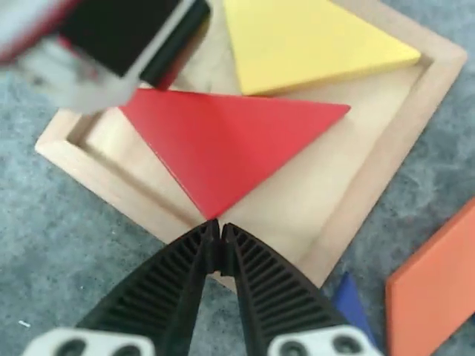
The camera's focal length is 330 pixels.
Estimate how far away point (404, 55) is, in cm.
12.8
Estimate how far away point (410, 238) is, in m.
0.129
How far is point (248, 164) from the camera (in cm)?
12.6
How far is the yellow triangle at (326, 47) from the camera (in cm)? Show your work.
Physical span ≈ 6.9 cm
Edges: (233, 47), (412, 47)
Span in pixels = 412 - 233 = 179 px
Distance = focal length × physical span / span in pixels = 330 × 6.9 / 179 = 12.7 cm
